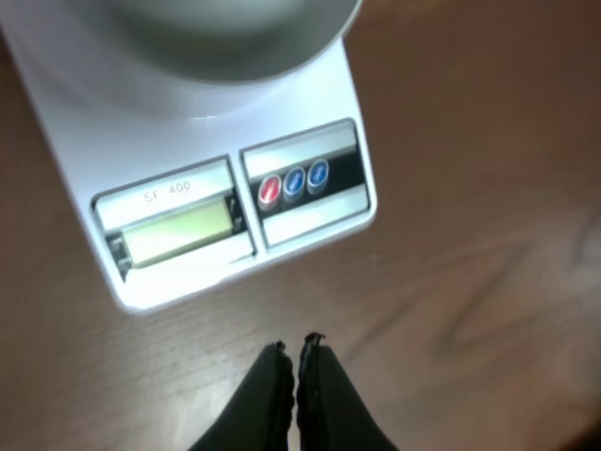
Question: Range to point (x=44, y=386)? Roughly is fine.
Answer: Judging by eye, point (x=44, y=386) is 203 mm from the camera.

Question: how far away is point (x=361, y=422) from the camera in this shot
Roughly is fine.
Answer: Point (x=361, y=422) has a depth from the camera of 61 mm.

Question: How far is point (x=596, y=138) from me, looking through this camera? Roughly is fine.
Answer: Point (x=596, y=138) sits 325 mm from the camera.

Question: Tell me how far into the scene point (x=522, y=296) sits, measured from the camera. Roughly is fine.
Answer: The camera's distance to point (x=522, y=296) comes out to 313 mm.

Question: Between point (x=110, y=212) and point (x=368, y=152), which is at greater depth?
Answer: Looking at point (x=110, y=212) and point (x=368, y=152), the one further back is point (x=368, y=152).

